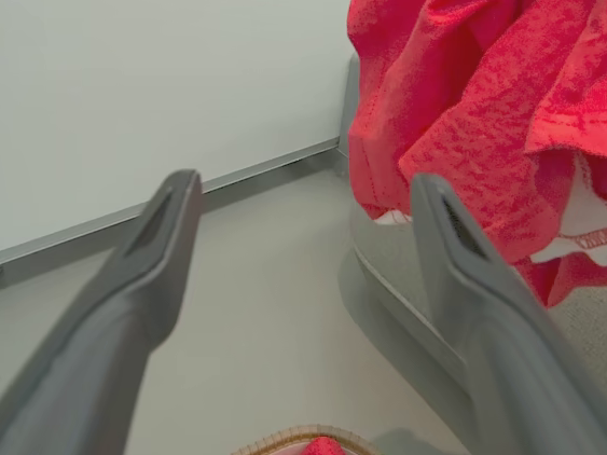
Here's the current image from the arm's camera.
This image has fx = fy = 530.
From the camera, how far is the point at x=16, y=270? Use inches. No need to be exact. 28 inches.
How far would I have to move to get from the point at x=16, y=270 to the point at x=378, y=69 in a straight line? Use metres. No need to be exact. 0.64 metres.
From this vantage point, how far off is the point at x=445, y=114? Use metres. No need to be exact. 0.20 metres.
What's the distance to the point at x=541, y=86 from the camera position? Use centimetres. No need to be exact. 18 centimetres.
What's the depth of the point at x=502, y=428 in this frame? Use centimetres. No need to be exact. 7 centimetres.
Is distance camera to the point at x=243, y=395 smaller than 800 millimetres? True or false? True.
